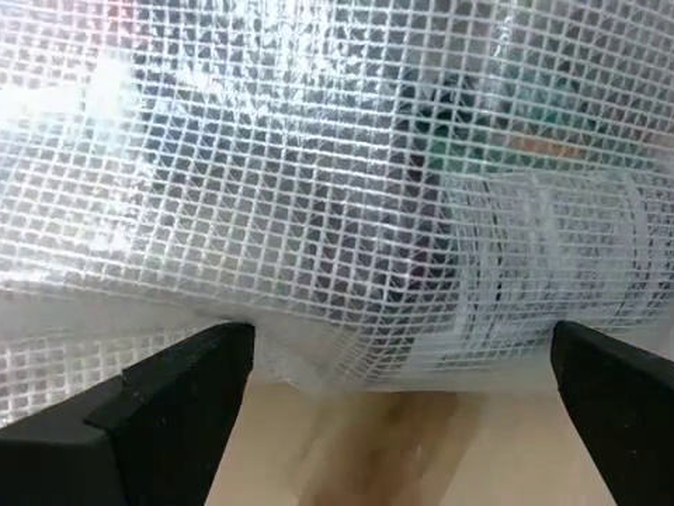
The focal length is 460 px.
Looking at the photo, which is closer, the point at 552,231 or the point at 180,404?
the point at 180,404

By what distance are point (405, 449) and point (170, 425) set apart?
9.8 cm

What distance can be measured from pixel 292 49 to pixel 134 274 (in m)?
0.060

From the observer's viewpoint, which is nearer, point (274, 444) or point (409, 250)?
point (409, 250)

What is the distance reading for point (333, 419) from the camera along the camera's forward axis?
14.2 centimetres

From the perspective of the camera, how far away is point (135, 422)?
63 mm

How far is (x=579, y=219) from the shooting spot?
107 mm

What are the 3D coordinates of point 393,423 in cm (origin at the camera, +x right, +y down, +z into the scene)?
(1.9, 5.6, 14.8)

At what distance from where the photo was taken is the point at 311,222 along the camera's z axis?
102mm

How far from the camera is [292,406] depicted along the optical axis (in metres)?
0.138

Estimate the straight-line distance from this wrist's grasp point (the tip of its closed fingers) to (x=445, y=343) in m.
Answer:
0.011

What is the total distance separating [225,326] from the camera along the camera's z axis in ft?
0.327

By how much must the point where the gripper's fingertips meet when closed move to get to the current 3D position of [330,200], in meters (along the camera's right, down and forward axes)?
(-0.017, -0.032, -0.008)

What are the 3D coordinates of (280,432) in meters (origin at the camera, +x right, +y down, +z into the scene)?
(-0.017, 0.053, 0.135)

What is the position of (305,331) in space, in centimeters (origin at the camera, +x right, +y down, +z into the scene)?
(-0.7, 1.8, 10.8)

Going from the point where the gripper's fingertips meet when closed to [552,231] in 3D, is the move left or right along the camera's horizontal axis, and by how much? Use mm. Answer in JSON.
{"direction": "right", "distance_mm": 36}

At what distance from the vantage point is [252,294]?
10.2 cm

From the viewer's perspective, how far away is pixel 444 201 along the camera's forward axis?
0.101 m

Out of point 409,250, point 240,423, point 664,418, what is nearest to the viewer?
point 664,418

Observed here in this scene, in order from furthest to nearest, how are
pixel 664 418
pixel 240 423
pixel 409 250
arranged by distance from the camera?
1. pixel 240 423
2. pixel 409 250
3. pixel 664 418

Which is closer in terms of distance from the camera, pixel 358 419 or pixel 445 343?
pixel 445 343

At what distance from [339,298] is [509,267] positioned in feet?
0.134

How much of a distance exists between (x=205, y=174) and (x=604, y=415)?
9.6 centimetres

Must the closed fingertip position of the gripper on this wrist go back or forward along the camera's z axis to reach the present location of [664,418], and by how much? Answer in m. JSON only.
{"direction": "back", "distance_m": 0.040}

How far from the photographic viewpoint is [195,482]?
0.082m

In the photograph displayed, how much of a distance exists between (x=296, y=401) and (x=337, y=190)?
0.071m

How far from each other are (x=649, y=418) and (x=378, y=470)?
0.306 ft
